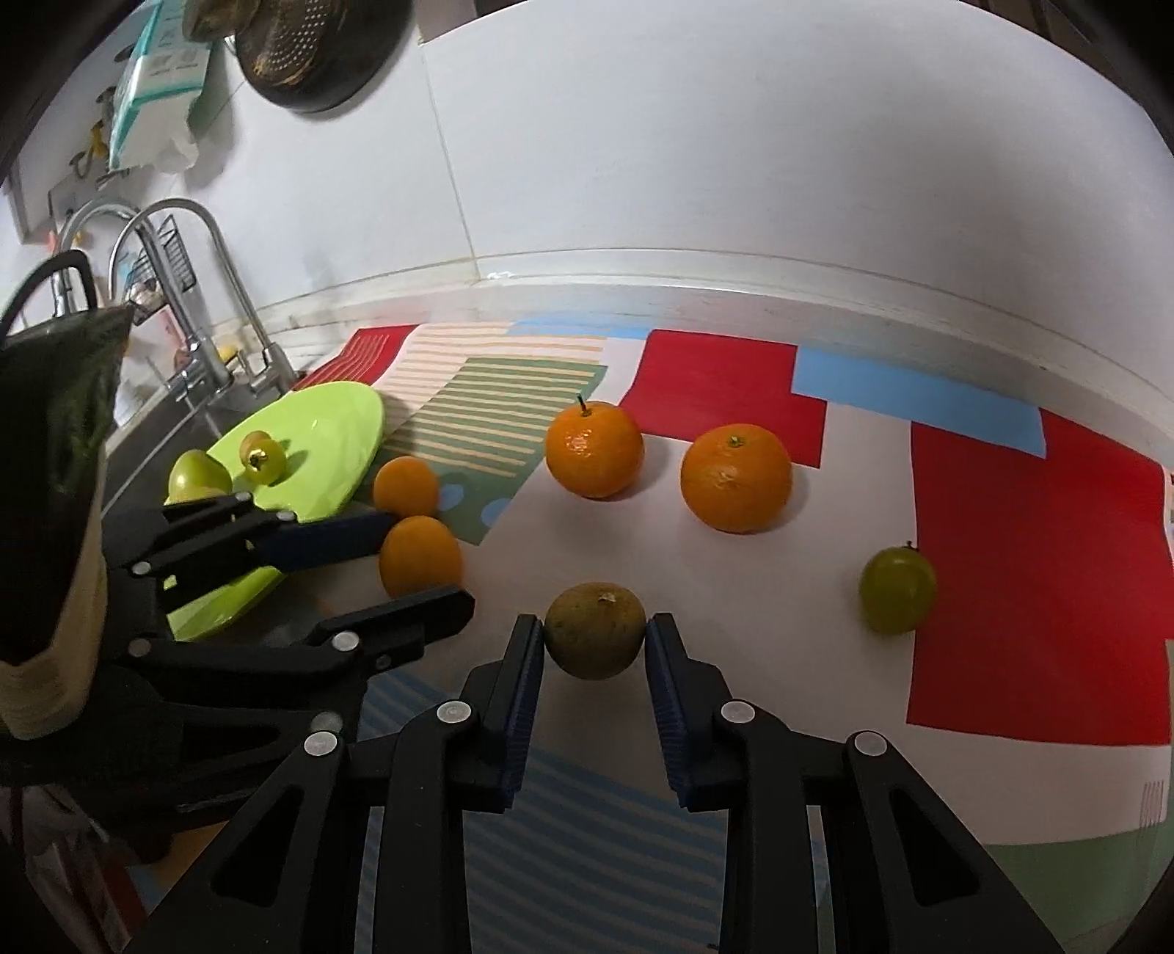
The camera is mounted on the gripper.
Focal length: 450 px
**Need the closer of the small green fruit at pixel x=899, y=581 and the orange at pixel x=735, y=472 to the camera.**
The small green fruit.

**narrower than 3 inches, the orange at pixel x=735, y=472? (Y/N)**
Y.

**Depth of the green plate from the viewer? Round it.**
10 inches.

